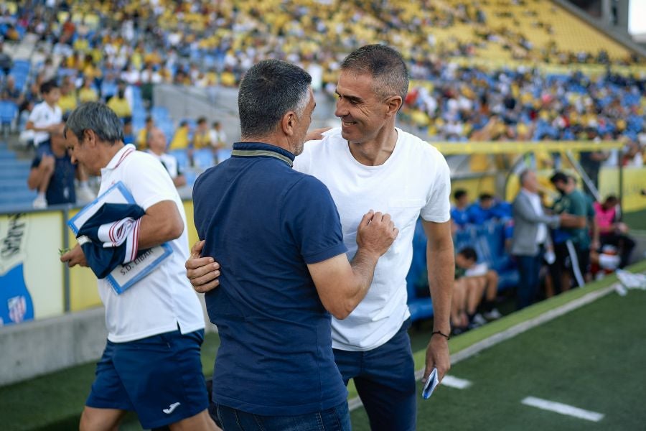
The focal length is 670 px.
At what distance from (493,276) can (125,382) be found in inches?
223

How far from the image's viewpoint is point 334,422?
6.06ft

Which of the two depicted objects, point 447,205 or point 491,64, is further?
point 491,64

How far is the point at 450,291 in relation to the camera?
2592mm

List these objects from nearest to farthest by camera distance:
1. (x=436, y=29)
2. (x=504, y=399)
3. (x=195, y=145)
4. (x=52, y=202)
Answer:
(x=504, y=399)
(x=52, y=202)
(x=195, y=145)
(x=436, y=29)

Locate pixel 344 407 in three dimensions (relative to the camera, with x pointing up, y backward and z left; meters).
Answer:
(-0.54, -1.89, -0.06)

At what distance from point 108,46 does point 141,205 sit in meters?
14.7

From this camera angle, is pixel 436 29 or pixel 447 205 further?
pixel 436 29

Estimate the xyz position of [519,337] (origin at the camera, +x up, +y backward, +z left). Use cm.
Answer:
(-104, -570, -168)

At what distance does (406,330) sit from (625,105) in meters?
31.0

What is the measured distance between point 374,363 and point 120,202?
1179mm

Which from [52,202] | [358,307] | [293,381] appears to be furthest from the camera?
[52,202]

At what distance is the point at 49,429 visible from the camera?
3.77 metres

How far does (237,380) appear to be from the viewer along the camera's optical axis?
182 cm

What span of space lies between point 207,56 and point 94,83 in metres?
5.92

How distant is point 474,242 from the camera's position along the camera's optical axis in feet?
26.0

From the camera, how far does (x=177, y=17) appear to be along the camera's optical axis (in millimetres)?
21484

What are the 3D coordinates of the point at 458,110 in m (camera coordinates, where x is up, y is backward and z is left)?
(3.53, -22.56, -4.57)

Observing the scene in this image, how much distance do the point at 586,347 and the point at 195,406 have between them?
381cm

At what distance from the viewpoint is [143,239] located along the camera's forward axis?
2.62 m

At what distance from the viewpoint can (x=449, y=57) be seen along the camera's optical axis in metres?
29.3

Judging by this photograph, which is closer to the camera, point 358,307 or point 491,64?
point 358,307

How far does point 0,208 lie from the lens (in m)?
4.50
